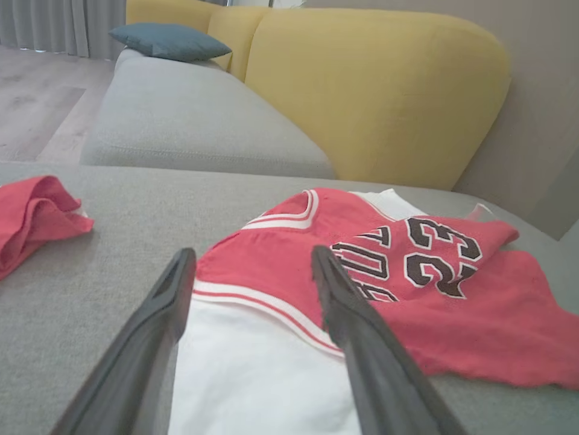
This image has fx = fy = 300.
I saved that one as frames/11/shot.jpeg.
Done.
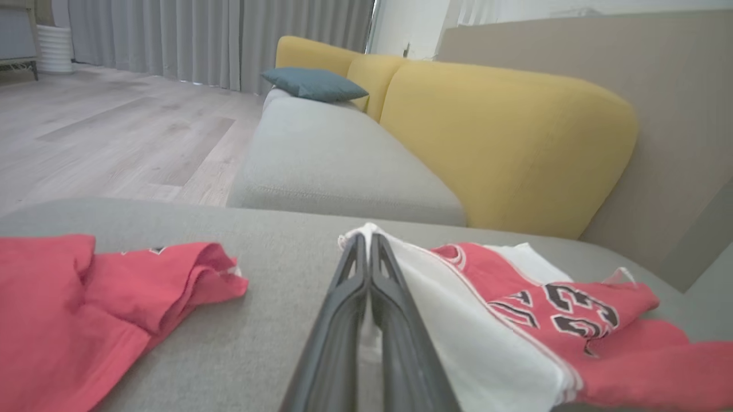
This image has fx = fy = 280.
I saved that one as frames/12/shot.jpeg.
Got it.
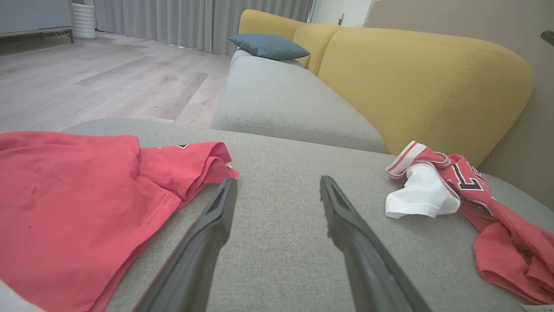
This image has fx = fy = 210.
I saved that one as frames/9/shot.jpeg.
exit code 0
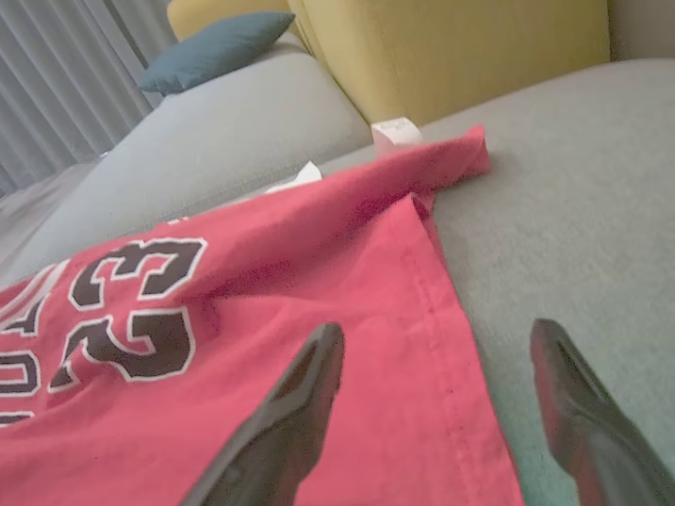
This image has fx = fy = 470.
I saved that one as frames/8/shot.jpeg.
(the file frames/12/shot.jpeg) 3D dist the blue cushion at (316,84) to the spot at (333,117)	20 inches.
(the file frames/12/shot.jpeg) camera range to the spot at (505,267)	14 inches.
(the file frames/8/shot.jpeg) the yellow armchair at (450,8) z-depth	21 inches.
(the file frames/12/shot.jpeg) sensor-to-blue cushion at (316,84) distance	60 inches.
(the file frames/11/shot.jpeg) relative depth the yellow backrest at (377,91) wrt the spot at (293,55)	-15 inches.
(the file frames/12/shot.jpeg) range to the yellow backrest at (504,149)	26 inches.
